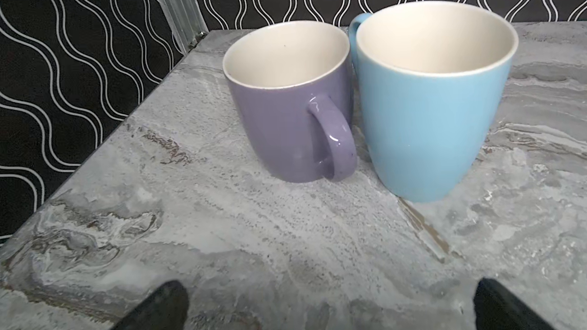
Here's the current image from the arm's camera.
If motion from the light-blue mug at column 433, row 52's position to the lilac mug at column 286, row 67's position continued one more equal step, would it end up to the right or left of the lilac mug at column 286, row 67?
Options: left | right

left

If x-coordinates increased from the right edge toward the left edge, would the light-blue mug at column 433, row 52 have a higher x-coordinate than the lilac mug at column 286, row 67?
Options: no | yes

no

